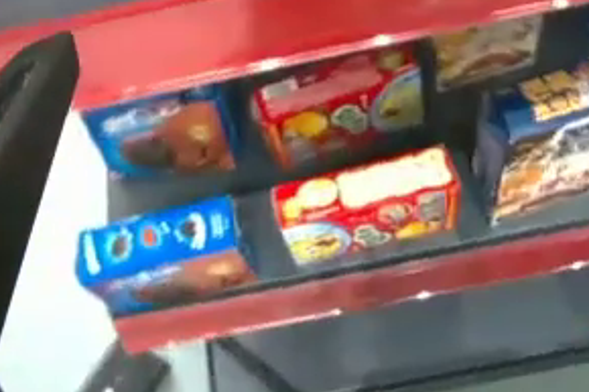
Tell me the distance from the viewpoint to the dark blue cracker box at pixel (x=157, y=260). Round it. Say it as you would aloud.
Fifty-five centimetres.
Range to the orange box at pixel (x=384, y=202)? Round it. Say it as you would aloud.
Fifty-six centimetres.
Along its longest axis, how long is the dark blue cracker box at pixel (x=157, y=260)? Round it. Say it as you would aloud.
Fourteen centimetres.
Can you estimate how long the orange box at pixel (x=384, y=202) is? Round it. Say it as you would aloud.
Fifteen centimetres.
